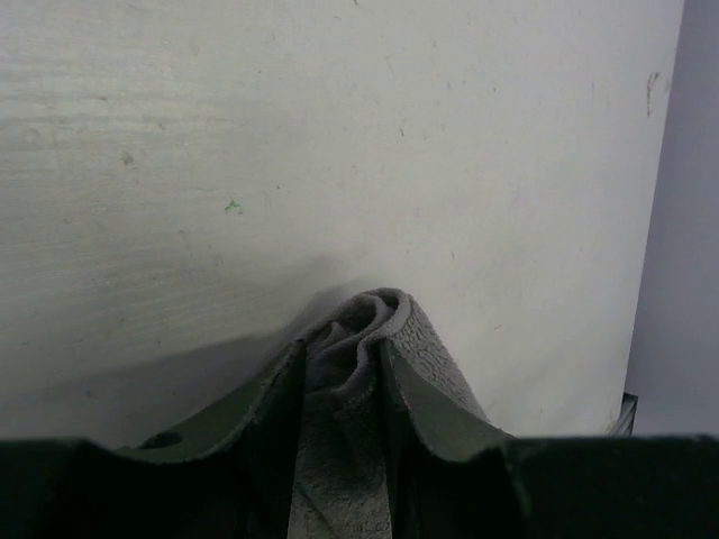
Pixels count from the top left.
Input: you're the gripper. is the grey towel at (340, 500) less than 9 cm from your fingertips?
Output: yes
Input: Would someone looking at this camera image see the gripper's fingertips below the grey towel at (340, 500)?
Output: no
